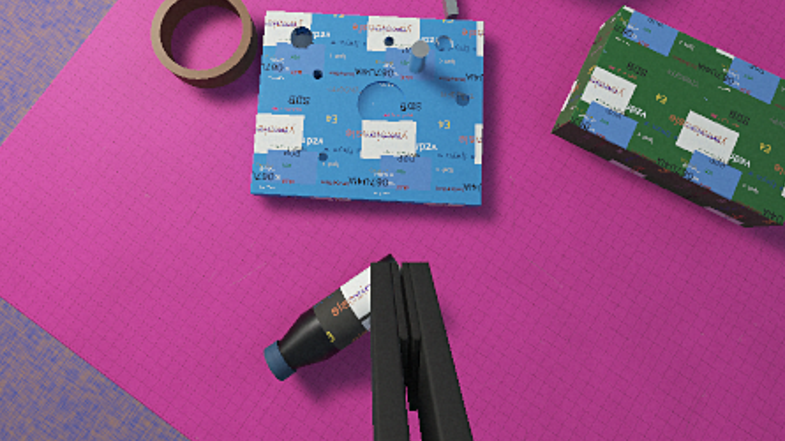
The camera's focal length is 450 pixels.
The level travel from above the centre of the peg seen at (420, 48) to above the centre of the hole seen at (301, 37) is 10.9 centimeters.
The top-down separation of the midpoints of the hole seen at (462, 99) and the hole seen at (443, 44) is 5.5 centimeters.
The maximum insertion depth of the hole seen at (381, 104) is 0.4 centimeters.
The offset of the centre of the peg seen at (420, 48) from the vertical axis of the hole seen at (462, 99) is 5.3 centimeters.
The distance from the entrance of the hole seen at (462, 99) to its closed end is 0.6 centimeters.
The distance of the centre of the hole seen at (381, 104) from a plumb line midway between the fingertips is 14.2 centimeters.
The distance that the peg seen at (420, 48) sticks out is 3.5 centimeters.
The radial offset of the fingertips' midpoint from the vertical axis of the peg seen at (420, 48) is 18.2 centimeters.
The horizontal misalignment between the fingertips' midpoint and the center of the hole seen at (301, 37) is 21.7 centimeters.
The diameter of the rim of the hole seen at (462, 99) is 1.3 centimeters.
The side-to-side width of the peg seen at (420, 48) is 1.5 centimeters.
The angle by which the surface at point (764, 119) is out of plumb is 90 degrees.
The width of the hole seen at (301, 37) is 2.2 centimeters.
